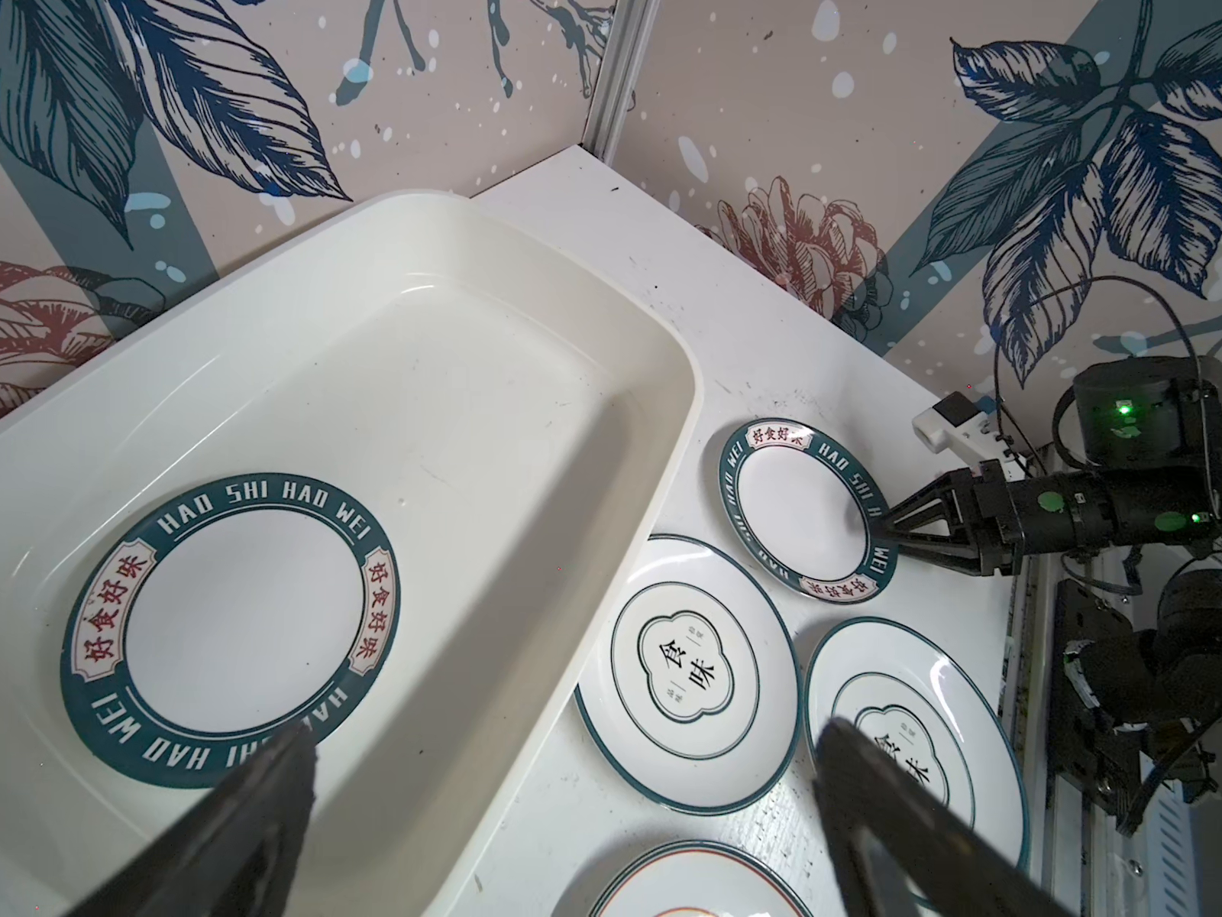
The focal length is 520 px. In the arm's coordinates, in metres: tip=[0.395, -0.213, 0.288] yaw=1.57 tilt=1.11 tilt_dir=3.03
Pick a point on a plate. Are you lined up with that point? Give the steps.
Plate: pixel (686, 685)
Going straight down, the gripper lands at: (475, 811)
Error right in the image ≈ 0.154 m
Error up in the image ≈ 0.077 m
Image right, in the arm's axes = (cos(yaw), sin(yaw)) = (cos(1.57), sin(1.57)) = (0.001, 1.000)
Image up, in the arm's axes = (-sin(yaw), cos(yaw)) = (-1.000, 0.001)
Move = error right · image right + error up · image up = 0.154 · (0.001, 1.000) + 0.077 · (-1.000, 0.001) = (-0.077, 0.154) m
Goal = tip + move = (0.395, -0.213) + (-0.077, 0.154) = (0.318, -0.059) m
Length of the move = √((-0.077)² + 0.154²) = 0.172 m
Lined up (within 0.02 m)? 0.172 ≥ 0.02, so no
